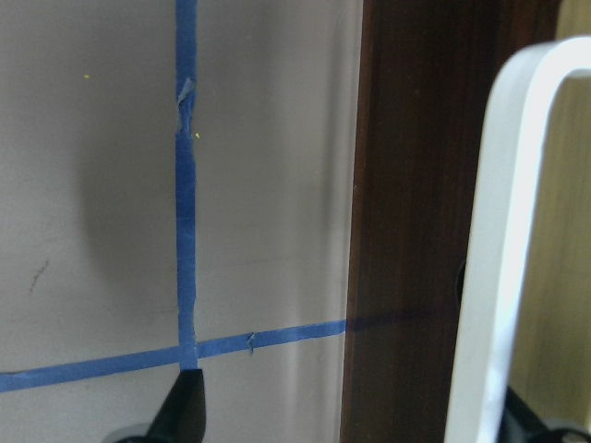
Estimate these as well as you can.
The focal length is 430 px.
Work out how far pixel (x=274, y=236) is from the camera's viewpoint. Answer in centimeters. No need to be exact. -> Its depth is about 25 centimeters.
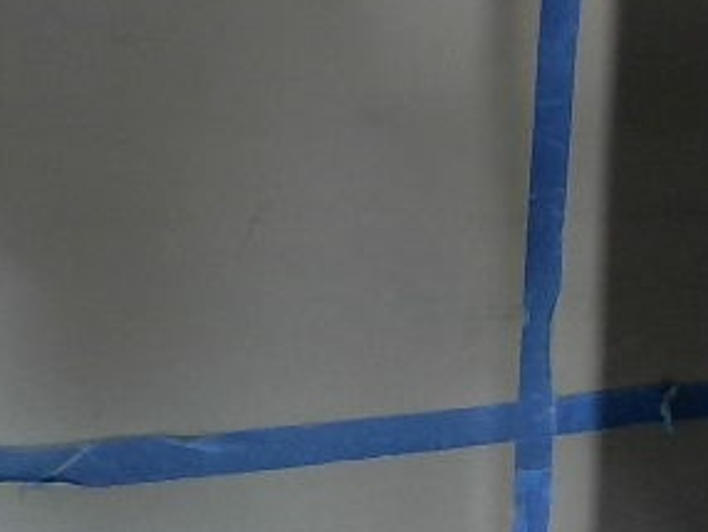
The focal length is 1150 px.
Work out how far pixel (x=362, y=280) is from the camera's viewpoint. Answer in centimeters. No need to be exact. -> Its depth is about 26 centimeters.
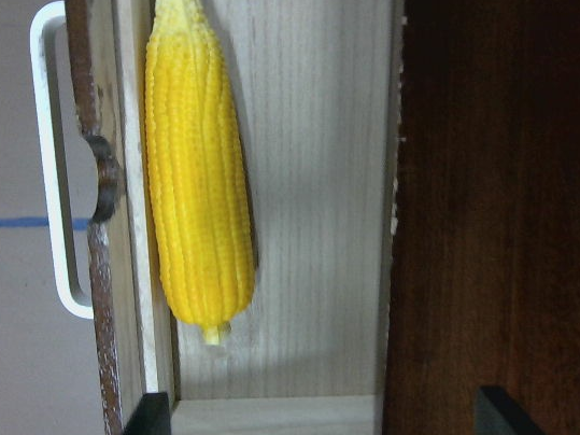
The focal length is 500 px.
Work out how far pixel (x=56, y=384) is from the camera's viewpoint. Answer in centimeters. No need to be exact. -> Its depth is about 46 centimeters.
